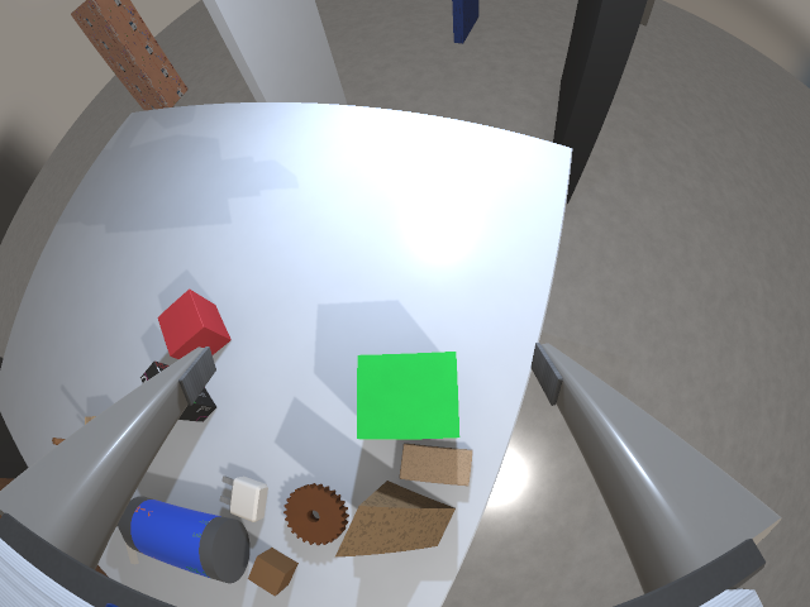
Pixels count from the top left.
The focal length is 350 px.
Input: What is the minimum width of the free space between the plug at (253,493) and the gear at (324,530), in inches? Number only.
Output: 1
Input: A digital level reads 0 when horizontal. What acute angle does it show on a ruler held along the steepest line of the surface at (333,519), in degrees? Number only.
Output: 0
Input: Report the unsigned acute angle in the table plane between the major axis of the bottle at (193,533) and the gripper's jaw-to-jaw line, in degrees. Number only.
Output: 2
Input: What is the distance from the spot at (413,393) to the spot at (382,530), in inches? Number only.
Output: 4
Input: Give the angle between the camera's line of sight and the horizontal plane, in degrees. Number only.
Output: 69
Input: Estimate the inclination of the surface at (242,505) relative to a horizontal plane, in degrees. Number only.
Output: 0
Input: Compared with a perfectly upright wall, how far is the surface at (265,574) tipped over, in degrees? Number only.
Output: 90
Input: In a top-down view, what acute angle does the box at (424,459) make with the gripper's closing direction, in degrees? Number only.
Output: 8
